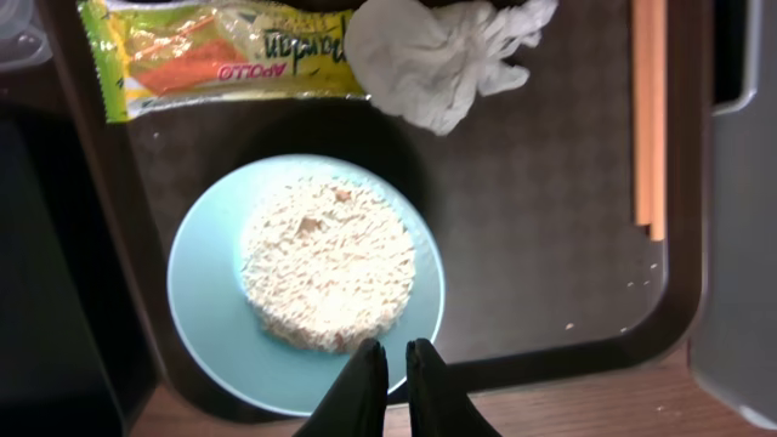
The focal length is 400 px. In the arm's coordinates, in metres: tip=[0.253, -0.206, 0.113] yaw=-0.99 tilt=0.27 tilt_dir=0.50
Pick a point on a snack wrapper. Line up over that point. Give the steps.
Snack wrapper: at (185, 52)
Spot straight below the gripper: (384, 247)
Offset right in the picture ≈ -0.095 m
Offset up in the picture ≈ 0.094 m
Picture right, in the arm's axes = (cos(yaw), sin(yaw)) = (cos(-0.99), sin(-0.99)) = (0.549, -0.836)
Picture up, in the arm's axes = (-sin(yaw), cos(yaw)) = (0.836, 0.549)
Move = offset right · picture right + offset up · picture up = -0.095 · (0.549, -0.836) + 0.094 · (0.836, 0.549) = (0.026, 0.131) m
Goal = tip + move = (0.253, -0.206) + (0.026, 0.131) = (0.279, -0.075) m
Length of the move = √(0.026² + 0.131²) = 0.134 m
Lined up already (within 0.02 m)? 0.134 ≥ 0.02, so no
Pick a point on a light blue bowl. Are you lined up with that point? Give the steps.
Light blue bowl: at (276, 375)
Spot straight below the gripper: (384, 247)
Offset right in the picture ≈ -0.054 m
Offset up in the picture ≈ -0.062 m
Picture right, in the arm's axes = (cos(yaw), sin(yaw)) = (cos(-0.99), sin(-0.99)) = (0.549, -0.836)
Picture up, in the arm's axes = (-sin(yaw), cos(yaw)) = (0.836, 0.549)
Move = offset right · picture right + offset up · picture up = -0.054 · (0.549, -0.836) + (-0.062) · (0.836, 0.549) = (-0.081, 0.011) m
Goal = tip + move = (0.253, -0.206) + (-0.081, 0.011) = (0.172, -0.195) m
Length of the move = √((-0.081)² + 0.011²) = 0.082 m
Lined up (within 0.02 m)? 0.082 ≥ 0.02, so no
